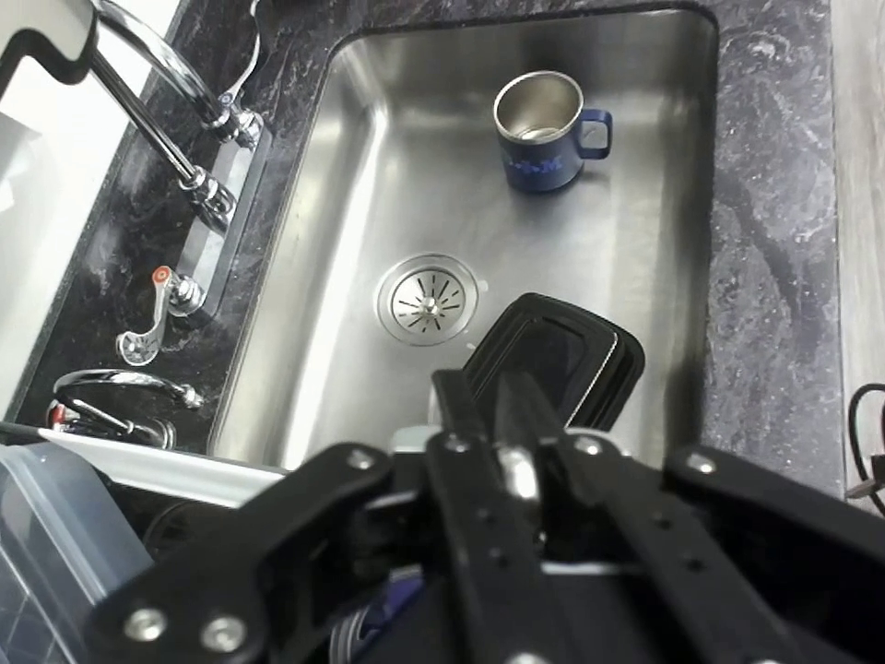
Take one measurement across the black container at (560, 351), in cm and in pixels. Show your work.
Physical span: about 15.3 cm
Edge pixels: (483, 338), (620, 410)
Span in pixels = sqrt((620 - 483)^2 + (410 - 338)^2) = 155 px
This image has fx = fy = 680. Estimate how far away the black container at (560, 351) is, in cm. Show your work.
Depth = focal length * physical span / span in pixels = 680 * 15.3 / 155 = 67.1 cm
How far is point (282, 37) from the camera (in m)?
0.826
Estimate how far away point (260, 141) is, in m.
0.754
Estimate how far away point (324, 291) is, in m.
0.808
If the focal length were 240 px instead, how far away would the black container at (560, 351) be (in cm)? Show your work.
Depth = focal length * physical span / span in pixels = 240 * 15.3 / 155 = 23.7 cm
